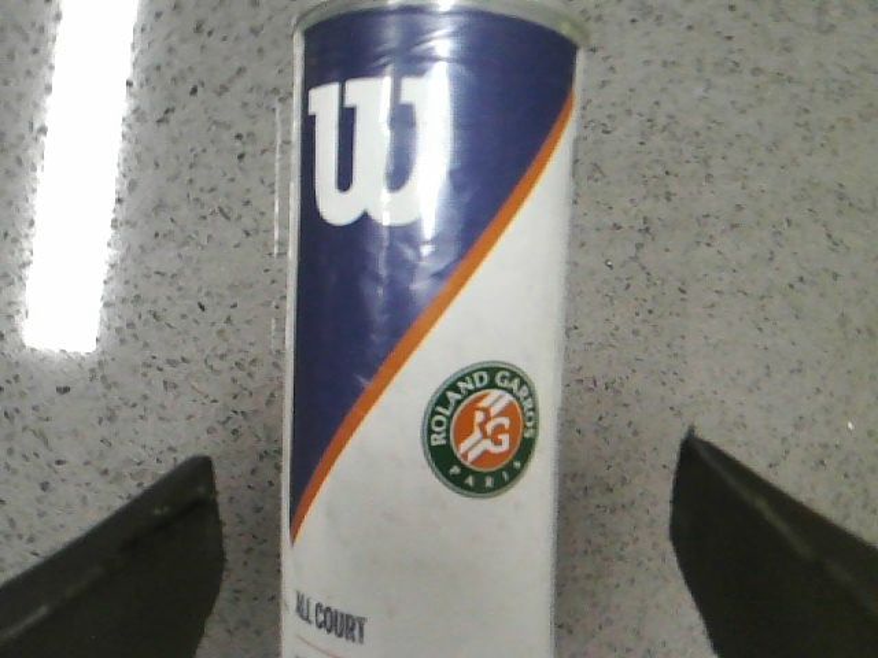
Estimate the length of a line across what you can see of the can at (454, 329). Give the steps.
Physical span ~ 6.3 cm
Edge pixels: (288, 326), (562, 332)
Span in the image = sqrt((562 - 288)**2 + (332 - 326)**2) = 274 px
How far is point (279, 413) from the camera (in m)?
0.20
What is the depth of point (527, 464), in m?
0.15
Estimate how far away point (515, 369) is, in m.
0.14
